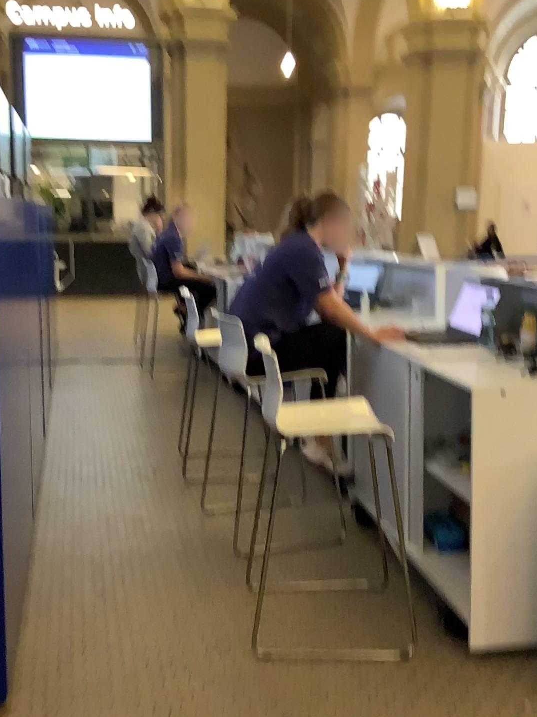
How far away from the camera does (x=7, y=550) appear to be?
10.4 feet

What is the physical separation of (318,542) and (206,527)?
0.53 m

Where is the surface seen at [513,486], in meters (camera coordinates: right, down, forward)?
(0.78, 0.41, 2.58)

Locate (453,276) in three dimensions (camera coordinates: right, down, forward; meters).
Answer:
(0.95, -0.42, 4.15)

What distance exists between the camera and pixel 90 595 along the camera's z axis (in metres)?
3.01

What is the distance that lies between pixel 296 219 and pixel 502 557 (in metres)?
1.60

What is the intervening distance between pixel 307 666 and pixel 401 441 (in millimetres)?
1049

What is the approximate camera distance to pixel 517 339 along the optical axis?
3388 mm

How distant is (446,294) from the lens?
416 cm

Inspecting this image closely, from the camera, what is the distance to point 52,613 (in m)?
2.86

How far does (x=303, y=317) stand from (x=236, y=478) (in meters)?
1.36

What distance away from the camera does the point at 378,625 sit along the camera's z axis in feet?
9.34

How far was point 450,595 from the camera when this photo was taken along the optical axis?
111 inches

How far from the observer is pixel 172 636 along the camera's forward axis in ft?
8.97

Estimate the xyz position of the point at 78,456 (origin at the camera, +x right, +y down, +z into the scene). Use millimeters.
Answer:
(-1102, 566, 4620)

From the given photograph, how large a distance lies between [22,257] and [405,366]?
1.59 metres

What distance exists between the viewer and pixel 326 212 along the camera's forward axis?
3464mm
